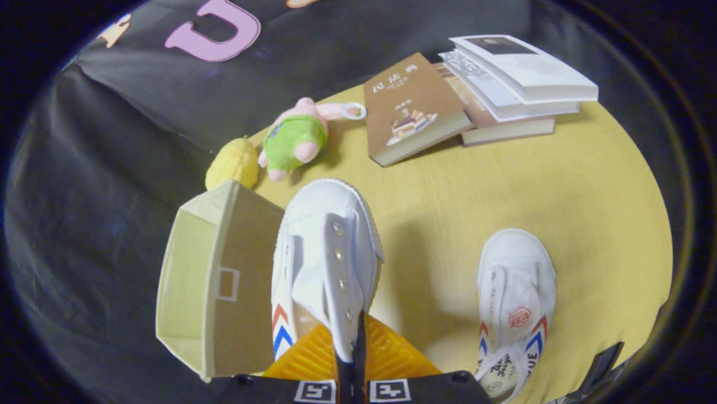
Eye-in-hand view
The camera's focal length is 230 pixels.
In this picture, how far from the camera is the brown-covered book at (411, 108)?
about 33.4 cm
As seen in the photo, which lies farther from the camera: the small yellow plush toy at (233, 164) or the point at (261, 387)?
the small yellow plush toy at (233, 164)
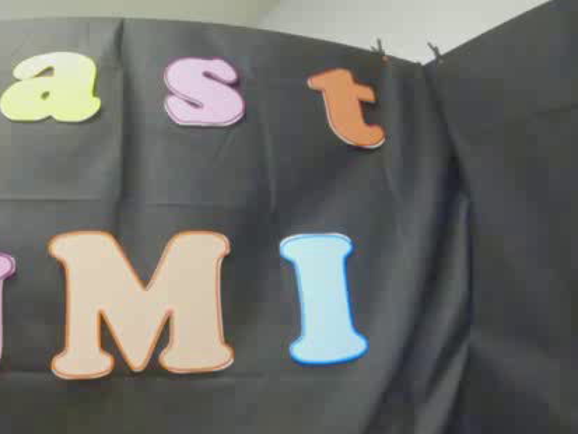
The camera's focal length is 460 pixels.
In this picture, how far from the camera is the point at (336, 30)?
about 195.7 cm
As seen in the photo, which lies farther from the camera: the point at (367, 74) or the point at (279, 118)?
the point at (367, 74)
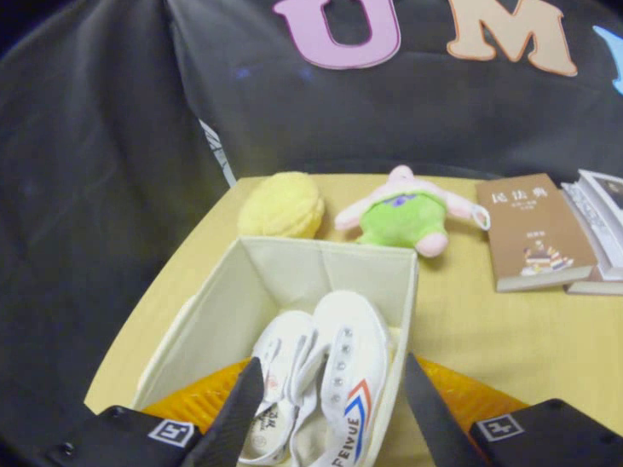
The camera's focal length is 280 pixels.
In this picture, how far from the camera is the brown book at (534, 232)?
about 34.3 cm
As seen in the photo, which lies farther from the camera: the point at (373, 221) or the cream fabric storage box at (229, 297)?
the point at (373, 221)
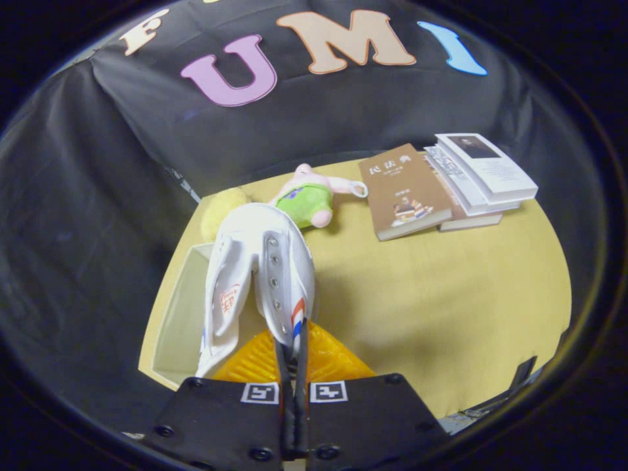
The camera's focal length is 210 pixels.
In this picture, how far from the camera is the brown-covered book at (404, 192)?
about 42.3 cm
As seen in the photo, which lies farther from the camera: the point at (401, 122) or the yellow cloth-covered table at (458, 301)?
the point at (401, 122)
